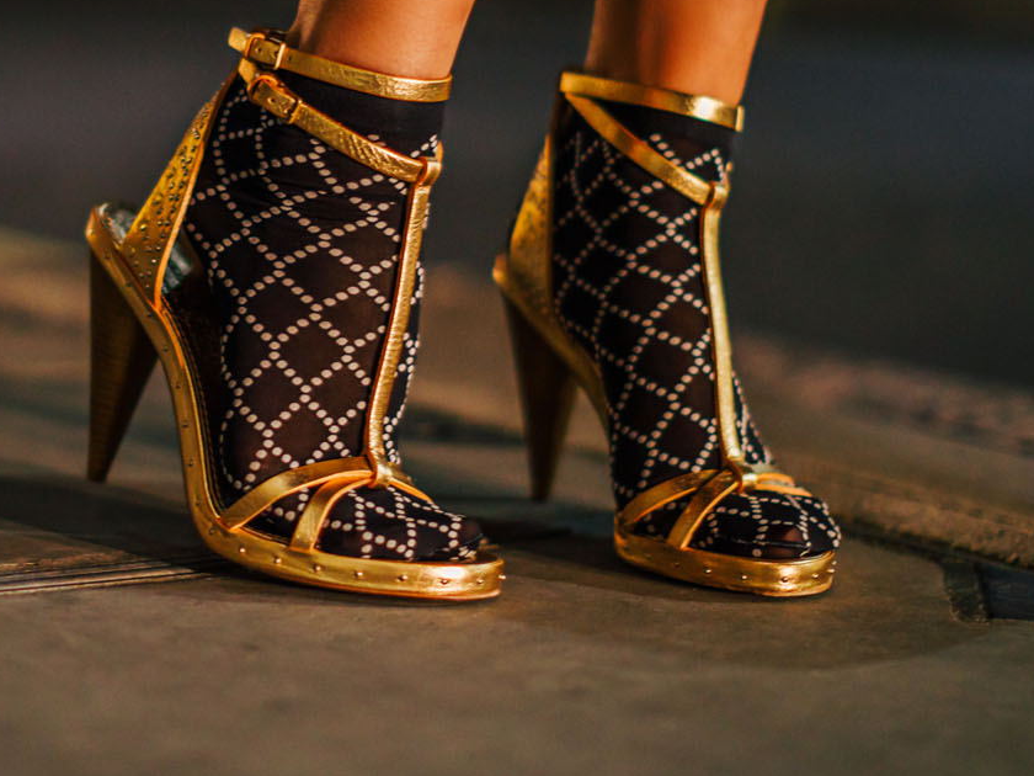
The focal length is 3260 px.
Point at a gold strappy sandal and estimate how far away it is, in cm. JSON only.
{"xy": [181, 343], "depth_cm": 136.2}
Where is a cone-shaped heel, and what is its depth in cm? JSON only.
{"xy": [112, 367], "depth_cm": 143.1}
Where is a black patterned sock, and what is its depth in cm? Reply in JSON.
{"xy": [314, 309], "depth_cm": 132.8}
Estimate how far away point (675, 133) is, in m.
1.380
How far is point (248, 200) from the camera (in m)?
1.348
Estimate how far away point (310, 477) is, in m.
1.306
